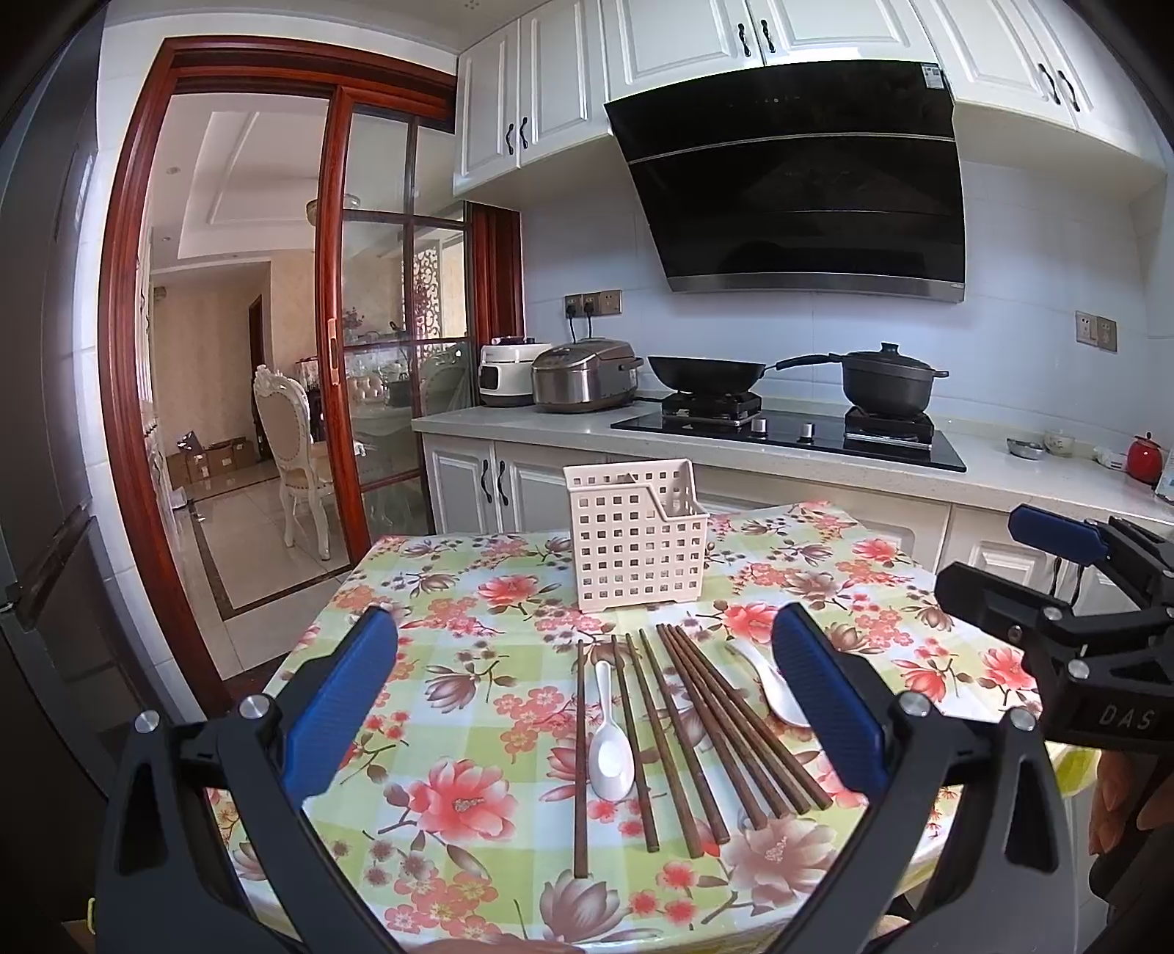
### Judging by the image, how wide do you think the white perforated utensil basket near (x=637, y=518) is?
My estimate is 14.3 centimeters.

### Is the stove near (x=862, y=435) nearer the camera than the white perforated utensil basket near (x=637, y=518), or is it the reverse?
The nearer one is the white perforated utensil basket.

### what is distance of the white spoon near (x=609, y=759) to the camera
Its depth is about 27.6 centimeters.

